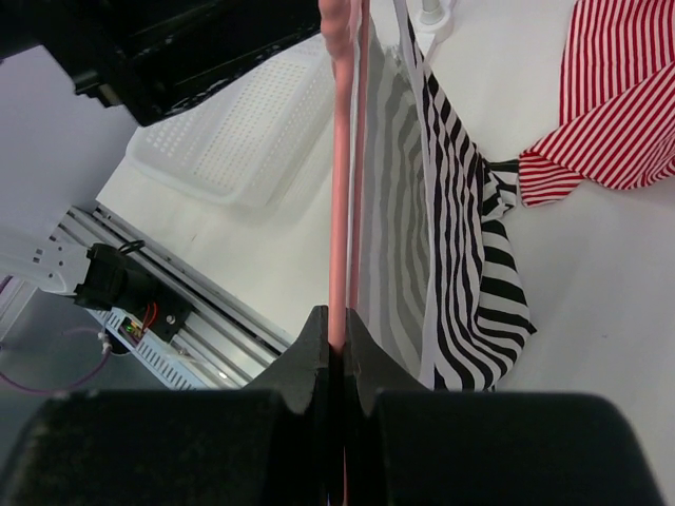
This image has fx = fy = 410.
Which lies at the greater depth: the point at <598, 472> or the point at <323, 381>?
The point at <323, 381>
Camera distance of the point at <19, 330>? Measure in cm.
76.4 centimetres
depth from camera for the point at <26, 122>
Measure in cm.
70.9 centimetres
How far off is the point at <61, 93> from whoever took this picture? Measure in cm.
73.1 centimetres
